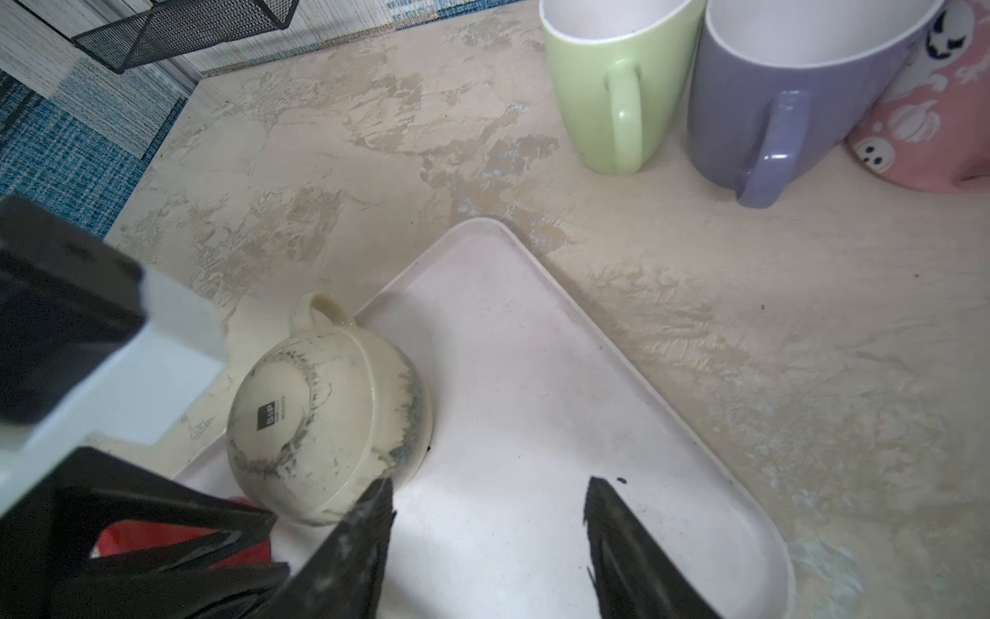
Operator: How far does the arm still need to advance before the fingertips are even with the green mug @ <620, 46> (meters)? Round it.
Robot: 0.14 m
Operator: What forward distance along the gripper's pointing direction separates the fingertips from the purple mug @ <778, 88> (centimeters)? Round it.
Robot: 12 cm
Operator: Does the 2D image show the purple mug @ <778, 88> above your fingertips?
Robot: Yes
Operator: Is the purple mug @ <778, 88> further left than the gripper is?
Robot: No
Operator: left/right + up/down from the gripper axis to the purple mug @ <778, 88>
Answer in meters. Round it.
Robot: Right: 0.13 m, up: 0.10 m
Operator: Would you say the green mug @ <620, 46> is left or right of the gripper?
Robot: Right
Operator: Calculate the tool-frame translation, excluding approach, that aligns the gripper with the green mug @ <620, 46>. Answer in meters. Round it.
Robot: Right: 0.07 m, up: 0.12 m
